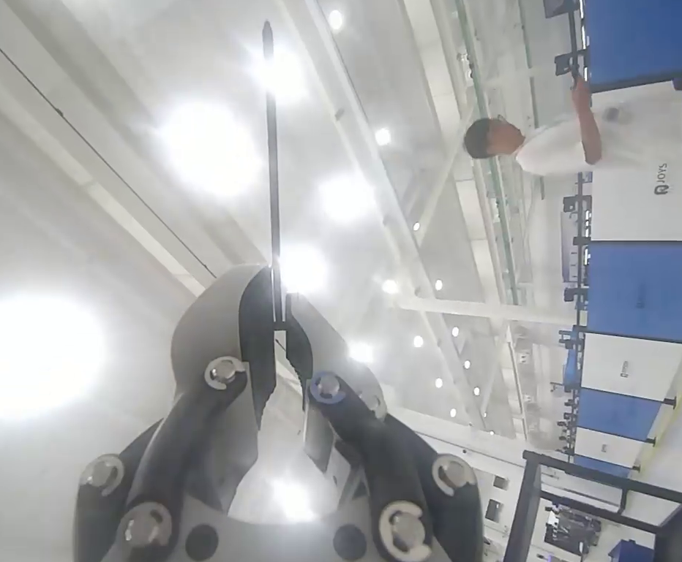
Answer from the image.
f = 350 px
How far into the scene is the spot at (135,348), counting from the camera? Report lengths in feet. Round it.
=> 13 feet.
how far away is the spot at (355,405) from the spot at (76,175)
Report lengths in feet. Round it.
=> 18 feet.
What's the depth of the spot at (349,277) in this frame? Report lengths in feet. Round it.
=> 18 feet.
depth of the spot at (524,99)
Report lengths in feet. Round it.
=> 18 feet.
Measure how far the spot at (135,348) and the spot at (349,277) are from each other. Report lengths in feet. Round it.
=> 11 feet.
